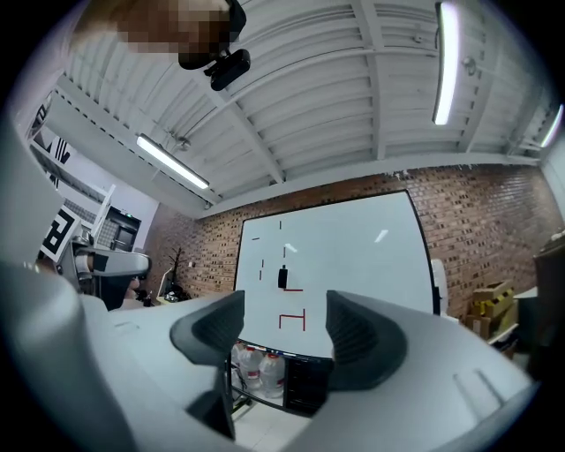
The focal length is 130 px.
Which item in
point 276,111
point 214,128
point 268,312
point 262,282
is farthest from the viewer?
point 214,128

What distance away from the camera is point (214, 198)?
269.8 centimetres

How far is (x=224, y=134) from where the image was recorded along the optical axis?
1508 millimetres

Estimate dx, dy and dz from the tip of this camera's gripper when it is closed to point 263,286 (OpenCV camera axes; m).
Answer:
(-0.117, 0.333, 0.681)

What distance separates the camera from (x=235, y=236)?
2093 mm

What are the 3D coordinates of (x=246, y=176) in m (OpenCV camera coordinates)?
(-0.655, -0.876, 2.266)

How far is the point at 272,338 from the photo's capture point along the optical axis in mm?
631

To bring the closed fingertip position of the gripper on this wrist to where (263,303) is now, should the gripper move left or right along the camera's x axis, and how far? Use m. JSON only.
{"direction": "left", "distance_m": 0.114}

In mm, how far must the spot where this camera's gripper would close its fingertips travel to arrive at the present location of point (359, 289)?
655

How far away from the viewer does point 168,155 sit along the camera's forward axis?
1.287 metres

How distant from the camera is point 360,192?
1.491m

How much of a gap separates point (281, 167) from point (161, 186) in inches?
93.37

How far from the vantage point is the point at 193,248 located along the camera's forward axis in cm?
250.8

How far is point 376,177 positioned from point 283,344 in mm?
1958

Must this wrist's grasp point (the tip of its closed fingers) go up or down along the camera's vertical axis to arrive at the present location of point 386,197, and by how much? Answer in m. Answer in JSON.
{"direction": "up", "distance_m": 0.218}

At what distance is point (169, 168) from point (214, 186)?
0.963m

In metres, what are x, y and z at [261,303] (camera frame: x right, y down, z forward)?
(-0.133, 0.482, 0.748)

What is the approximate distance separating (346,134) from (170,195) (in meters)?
3.266

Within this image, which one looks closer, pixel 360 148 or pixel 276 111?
pixel 276 111

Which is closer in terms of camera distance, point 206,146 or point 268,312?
point 268,312

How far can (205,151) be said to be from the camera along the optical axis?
67.82 inches

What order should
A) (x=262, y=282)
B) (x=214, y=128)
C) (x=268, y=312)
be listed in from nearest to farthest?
(x=268, y=312) < (x=262, y=282) < (x=214, y=128)

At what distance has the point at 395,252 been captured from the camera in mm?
555

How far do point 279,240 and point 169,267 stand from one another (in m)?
3.590

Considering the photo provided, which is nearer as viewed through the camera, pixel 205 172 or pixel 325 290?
pixel 325 290

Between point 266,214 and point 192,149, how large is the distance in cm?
178.9

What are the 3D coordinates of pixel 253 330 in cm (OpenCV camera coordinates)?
(-18.3, 65.6, 69.2)
